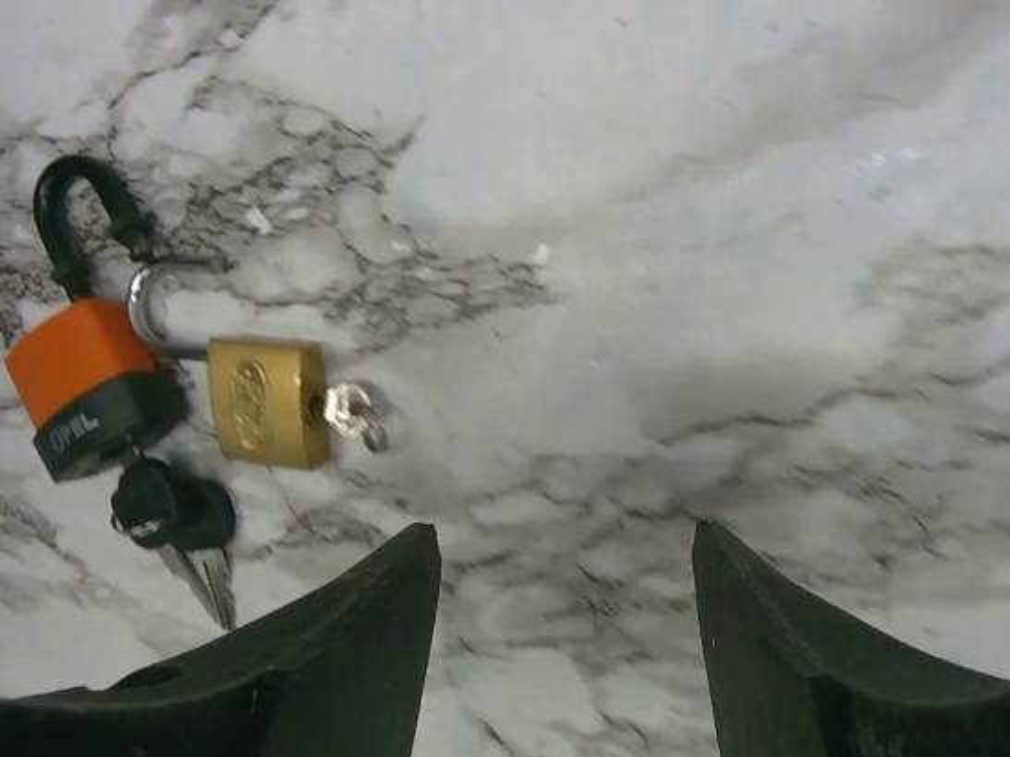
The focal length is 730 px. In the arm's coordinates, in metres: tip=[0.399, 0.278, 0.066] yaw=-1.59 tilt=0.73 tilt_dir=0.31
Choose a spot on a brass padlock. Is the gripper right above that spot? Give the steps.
Brass padlock: pixel (277, 405)
Going straight down, the gripper lands at: (623, 487)
Offset right in the picture ≈ -0.095 m
Offset up in the picture ≈ 0.022 m
Picture right, in the arm's axes = (cos(yaw), sin(yaw)) = (cos(-1.59), sin(-1.59)) = (-0.019, -1.000)
Picture up, in the arm's axes = (-sin(yaw), cos(yaw)) = (1.000, -0.019)
Move = offset right * picture right + offset up * picture up = -0.095 * (-0.019, -1.000) + 0.022 * (1.000, -0.019) = (0.024, 0.095) m
Target = tip + move = (0.399, 0.278) + (0.024, 0.095) = (0.423, 0.373) m
Distance to move = sqrt(0.024^2 + 0.095^2) = 0.098 m
Lined up (within 0.02 m)? 0.098 >= 0.02, so no
